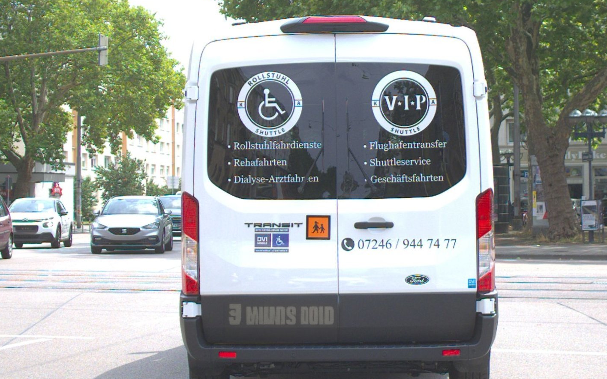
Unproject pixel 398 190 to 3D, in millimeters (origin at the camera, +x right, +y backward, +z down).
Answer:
(560, -8622, 4)

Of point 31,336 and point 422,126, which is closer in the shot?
point 422,126

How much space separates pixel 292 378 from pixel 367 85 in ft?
6.60

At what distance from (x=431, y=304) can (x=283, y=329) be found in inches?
35.0

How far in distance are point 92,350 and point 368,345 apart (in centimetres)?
548

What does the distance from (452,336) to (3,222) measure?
2303cm

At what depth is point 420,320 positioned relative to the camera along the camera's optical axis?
8.57 metres

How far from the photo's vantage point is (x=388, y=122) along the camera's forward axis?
8.63 metres

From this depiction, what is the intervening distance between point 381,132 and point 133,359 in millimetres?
4773

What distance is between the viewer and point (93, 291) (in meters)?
20.7

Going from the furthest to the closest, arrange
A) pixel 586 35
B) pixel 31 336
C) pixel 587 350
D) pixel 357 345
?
pixel 586 35
pixel 31 336
pixel 587 350
pixel 357 345

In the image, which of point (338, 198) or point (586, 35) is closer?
point (338, 198)

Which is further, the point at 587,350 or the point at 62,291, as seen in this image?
the point at 62,291

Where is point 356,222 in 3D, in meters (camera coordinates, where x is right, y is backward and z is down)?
(0.31, -8.71, 0.20)

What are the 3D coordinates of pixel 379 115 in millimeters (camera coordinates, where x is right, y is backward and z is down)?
(440, -8484, -426)

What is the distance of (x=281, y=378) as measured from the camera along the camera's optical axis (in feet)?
31.7

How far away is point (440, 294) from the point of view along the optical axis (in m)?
8.53

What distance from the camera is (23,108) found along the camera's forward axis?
77790mm

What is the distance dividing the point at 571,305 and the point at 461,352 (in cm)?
906

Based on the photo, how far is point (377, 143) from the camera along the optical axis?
28.2 feet

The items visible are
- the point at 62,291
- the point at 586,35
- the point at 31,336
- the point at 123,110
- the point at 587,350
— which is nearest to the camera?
the point at 587,350

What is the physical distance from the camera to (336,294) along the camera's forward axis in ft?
28.0

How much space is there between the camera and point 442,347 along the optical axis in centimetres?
853
